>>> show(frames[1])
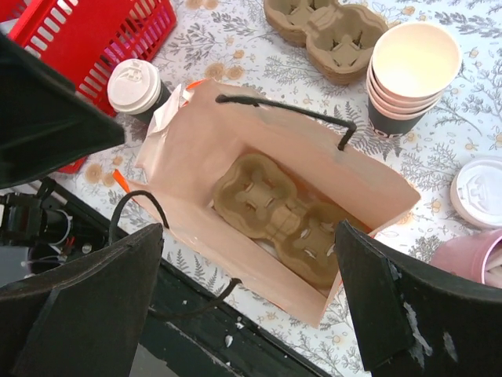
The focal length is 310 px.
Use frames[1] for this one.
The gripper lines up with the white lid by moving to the right.
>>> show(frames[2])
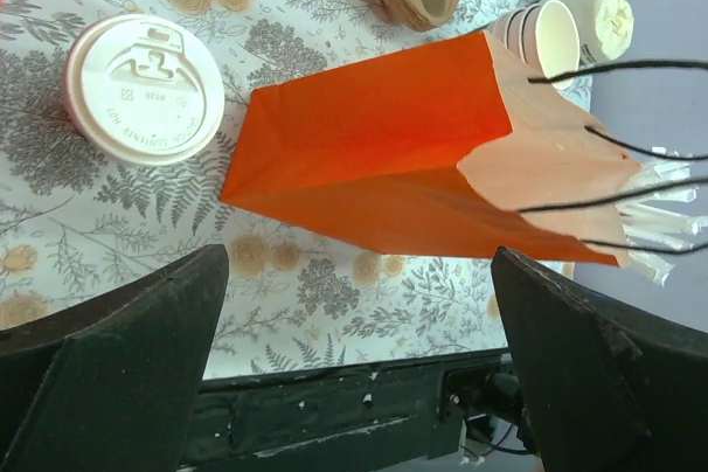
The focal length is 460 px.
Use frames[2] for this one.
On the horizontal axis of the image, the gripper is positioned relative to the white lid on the right.
